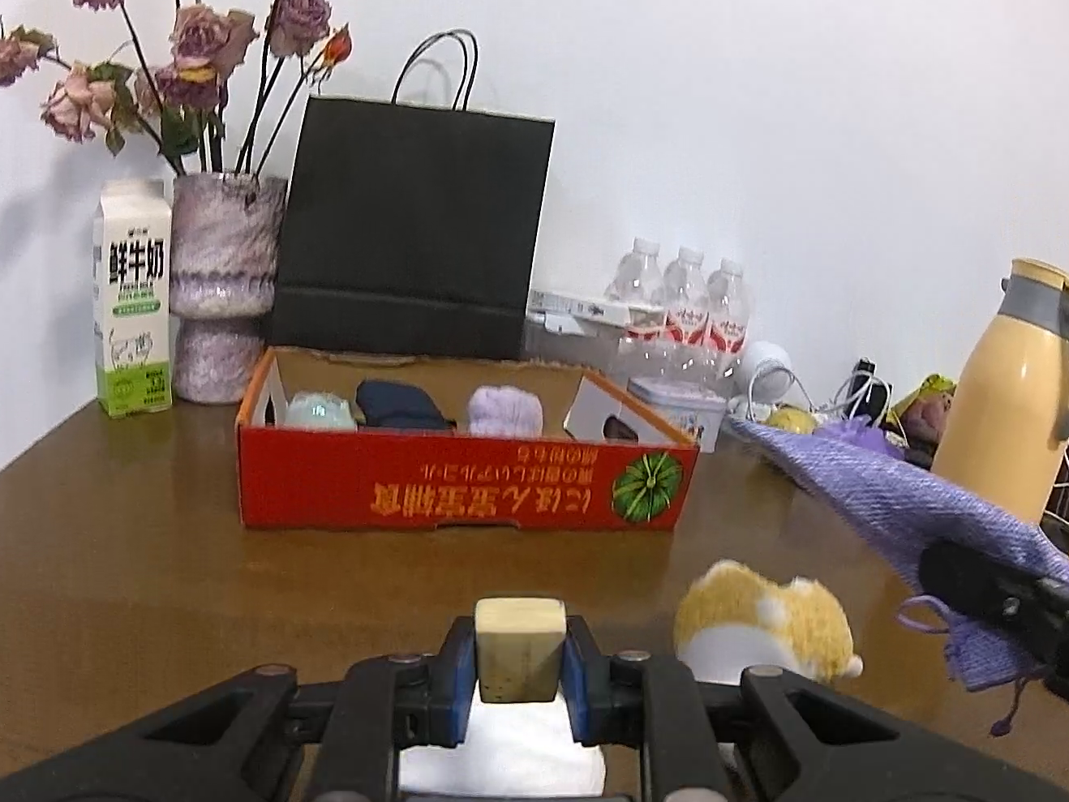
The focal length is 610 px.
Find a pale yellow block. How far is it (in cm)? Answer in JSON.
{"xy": [521, 634], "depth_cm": 13.3}
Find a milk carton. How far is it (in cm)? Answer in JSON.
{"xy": [133, 220], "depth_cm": 44.5}
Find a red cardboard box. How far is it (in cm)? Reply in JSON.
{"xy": [570, 477], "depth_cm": 42.1}
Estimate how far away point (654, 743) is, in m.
0.074
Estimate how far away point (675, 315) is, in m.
0.698
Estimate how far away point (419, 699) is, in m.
0.097
